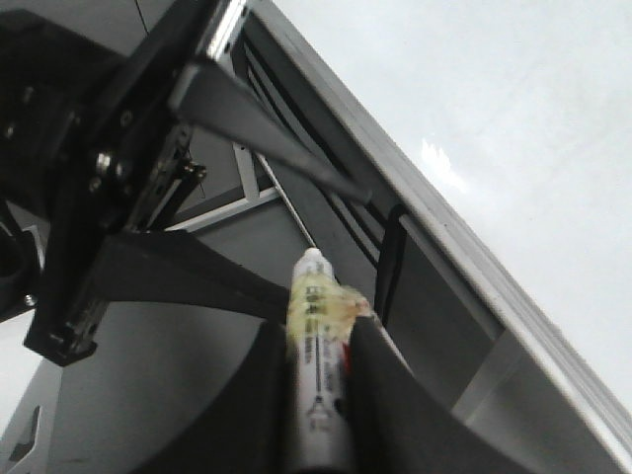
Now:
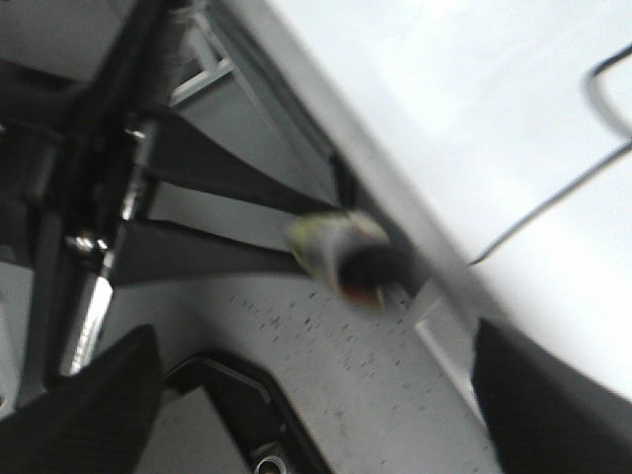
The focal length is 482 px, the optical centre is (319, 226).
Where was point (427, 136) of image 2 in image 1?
[506, 210]
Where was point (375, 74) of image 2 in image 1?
[462, 162]
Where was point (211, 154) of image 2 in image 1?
moved
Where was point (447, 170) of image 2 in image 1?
[524, 237]
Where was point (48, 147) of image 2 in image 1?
moved
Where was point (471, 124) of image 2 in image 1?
[546, 201]
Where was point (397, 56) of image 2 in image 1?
[482, 149]
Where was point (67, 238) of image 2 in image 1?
moved
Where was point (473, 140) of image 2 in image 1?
[548, 213]
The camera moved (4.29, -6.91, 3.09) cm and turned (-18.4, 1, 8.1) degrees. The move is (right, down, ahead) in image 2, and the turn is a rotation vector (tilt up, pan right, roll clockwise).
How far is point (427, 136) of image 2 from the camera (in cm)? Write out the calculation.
Same point in image 1: (506, 210)
Lens distortion: small
Without the rotation = (506, 210) rotated by (18.4, -1, -8.1) degrees = (494, 20)
Parallax in y = 20 − 136 = -116 px
Pixels from centre = 20 − 226 = -206 px
Depth = (focal length × move down − pixels from centre × move ahead) ÷ parallax = (482 × (-6.91) − (-206) × 3.09) ÷ (-116) = (-3330.62 − (-636.54)) ÷ (-116) = -2694.08 ÷ (-116) = 23.2 cm
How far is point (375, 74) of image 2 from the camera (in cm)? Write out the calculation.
Same point in image 1: (462, 162)
Lens distortion: small
Without the rotation = (462, 162) rotated by (18.4, -1, -8.1) degrees = (445, -30)
Parallax in y = -30 − 74 = -104 px
Pixels from centre = -30 − 226 = -256 px
Depth = (focal length × move down − pixels from centre × move ahead) ÷ parallax = (482 × (-6.91) − (-256) × 3.09) ÷ (-104) = (-3330.62 − (-791.04)) ÷ (-104) = -2539.58 ÷ (-104) = 24.4 cm
